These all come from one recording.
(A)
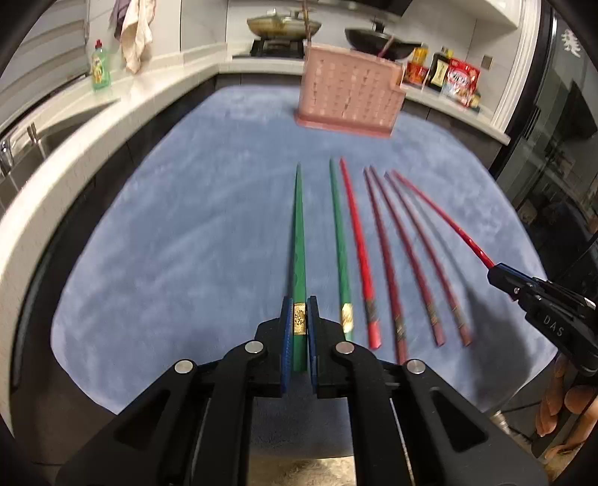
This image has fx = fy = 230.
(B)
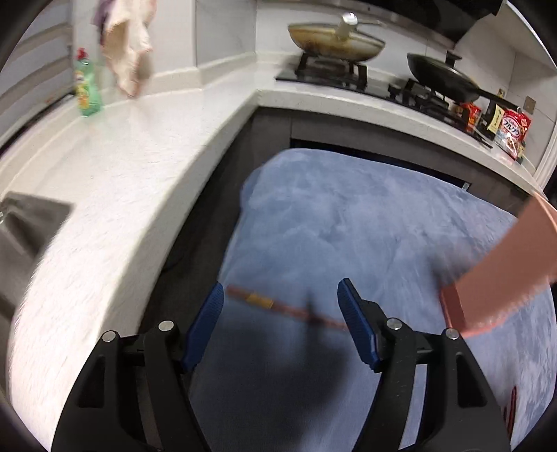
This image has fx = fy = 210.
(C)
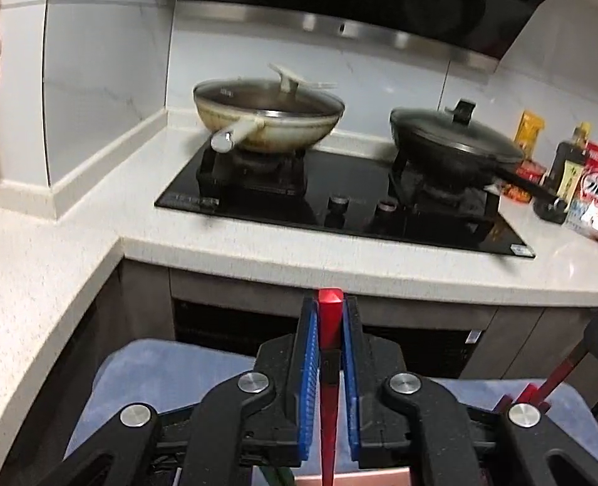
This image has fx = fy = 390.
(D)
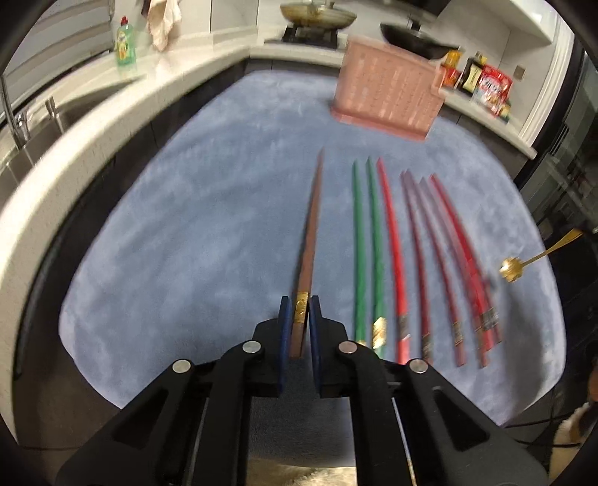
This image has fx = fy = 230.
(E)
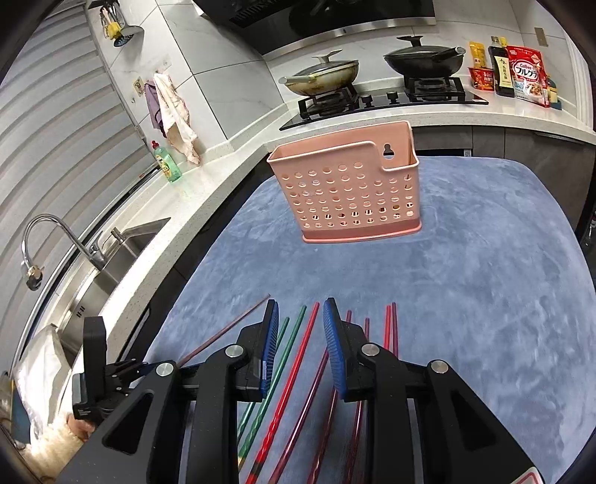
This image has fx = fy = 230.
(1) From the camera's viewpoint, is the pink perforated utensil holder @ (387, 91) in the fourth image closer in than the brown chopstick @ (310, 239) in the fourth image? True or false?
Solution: false
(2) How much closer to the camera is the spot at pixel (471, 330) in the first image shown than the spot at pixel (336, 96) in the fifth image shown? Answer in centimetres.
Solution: 60.5 cm
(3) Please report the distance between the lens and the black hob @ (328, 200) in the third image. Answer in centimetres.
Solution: 77.8 cm
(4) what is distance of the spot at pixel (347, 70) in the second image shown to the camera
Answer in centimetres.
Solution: 56.1 cm
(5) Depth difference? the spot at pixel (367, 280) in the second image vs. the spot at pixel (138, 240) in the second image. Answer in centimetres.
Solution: 5.5 cm
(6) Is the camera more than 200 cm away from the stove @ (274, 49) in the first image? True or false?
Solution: false
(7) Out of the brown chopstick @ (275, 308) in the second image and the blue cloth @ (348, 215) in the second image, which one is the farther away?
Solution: the blue cloth
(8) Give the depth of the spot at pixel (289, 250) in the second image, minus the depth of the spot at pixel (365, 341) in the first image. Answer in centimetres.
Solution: 4.4 cm
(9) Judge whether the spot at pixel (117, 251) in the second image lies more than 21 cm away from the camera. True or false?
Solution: false
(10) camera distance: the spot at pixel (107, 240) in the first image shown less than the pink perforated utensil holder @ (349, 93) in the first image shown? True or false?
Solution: true
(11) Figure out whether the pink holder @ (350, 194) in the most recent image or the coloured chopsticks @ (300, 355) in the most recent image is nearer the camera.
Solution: the coloured chopsticks
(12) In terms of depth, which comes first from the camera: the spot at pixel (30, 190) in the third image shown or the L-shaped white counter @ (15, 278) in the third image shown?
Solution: the L-shaped white counter @ (15, 278) in the third image shown
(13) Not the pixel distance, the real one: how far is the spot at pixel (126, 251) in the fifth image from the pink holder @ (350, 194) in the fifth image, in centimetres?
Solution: 81.8 cm
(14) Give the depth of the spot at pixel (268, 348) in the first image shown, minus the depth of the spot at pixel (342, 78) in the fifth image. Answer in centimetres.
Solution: -58.8 cm
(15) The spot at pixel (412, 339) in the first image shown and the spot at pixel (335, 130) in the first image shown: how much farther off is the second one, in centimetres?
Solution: 20.4 cm
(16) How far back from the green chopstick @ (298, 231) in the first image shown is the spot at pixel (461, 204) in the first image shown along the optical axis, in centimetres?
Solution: 9.1 cm
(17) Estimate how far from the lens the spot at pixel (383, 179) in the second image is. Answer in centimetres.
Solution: 28.4 cm
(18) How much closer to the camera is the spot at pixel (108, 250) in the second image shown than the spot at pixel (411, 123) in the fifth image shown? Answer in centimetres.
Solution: 39.9 cm
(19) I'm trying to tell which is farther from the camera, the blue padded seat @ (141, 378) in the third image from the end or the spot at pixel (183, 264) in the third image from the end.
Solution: the spot at pixel (183, 264) in the third image from the end
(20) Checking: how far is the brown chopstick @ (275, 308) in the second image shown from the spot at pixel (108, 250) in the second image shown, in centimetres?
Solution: 13.5 cm
